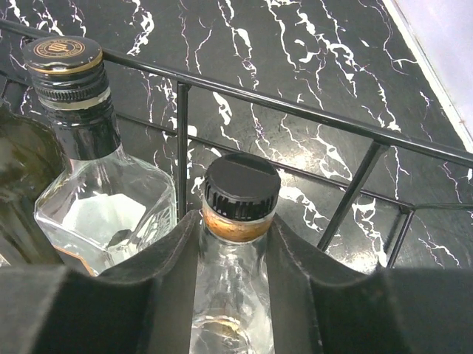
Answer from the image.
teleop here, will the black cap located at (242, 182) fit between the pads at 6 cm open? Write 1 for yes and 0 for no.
1
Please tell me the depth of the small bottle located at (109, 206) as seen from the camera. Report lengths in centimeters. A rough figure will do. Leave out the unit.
15
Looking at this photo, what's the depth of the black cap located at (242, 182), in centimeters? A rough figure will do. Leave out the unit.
11
